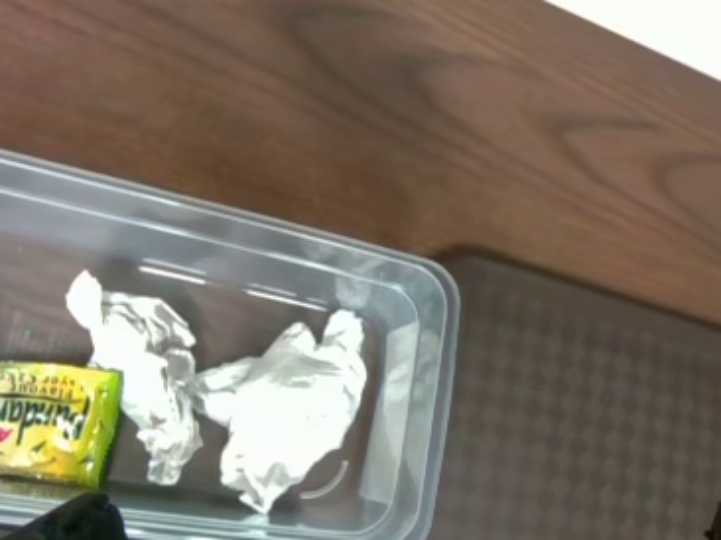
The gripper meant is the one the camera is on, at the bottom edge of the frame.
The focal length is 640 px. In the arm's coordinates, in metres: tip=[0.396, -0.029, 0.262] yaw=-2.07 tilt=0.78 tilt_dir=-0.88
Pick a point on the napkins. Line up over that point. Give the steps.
Napkins: pixel (282, 416)
Where the gripper would land: (246, 480)
Offset right in the image ≈ 0.016 m
Offset up in the image ≈ 0.031 m
Image right, in the arm's axes = (cos(yaw), sin(yaw)) = (cos(-2.07), sin(-2.07)) = (-0.479, -0.878)
Image up, in the arm's axes = (-sin(yaw), cos(yaw)) = (0.878, -0.479)
Move = offset right · image right + offset up · image up = 0.016 · (-0.479, -0.878) + 0.031 · (0.878, -0.479) = (0.020, -0.029) m
Goal = tip + move = (0.396, -0.029) + (0.020, -0.029) = (0.416, -0.058) m
Length of the move = √(0.020² + (-0.029)²) = 0.035 m
Lined up already (within 0.02 m)? 0.035 ≥ 0.02, so no
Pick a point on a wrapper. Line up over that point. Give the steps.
Wrapper: pixel (40, 426)
Where the gripper would land: (246, 480)
Offset right in the image ≈ -0.096 m
Offset up in the image ≈ 0.024 m
Image right, in the arm's axes = (cos(yaw), sin(yaw)) = (cos(-2.07), sin(-2.07)) = (-0.479, -0.878)
Image up, in the arm's axes = (-sin(yaw), cos(yaw)) = (0.878, -0.479)
Move = offset right · image right + offset up · image up = -0.096 · (-0.479, -0.878) + 0.024 · (0.878, -0.479) = (0.067, 0.073) m
Goal = tip + move = (0.396, -0.029) + (0.067, 0.073) = (0.463, 0.044) m
Length of the move = √(0.067² + 0.073²) = 0.099 m
Lined up already (within 0.02 m)? 0.099 ≥ 0.02, so no
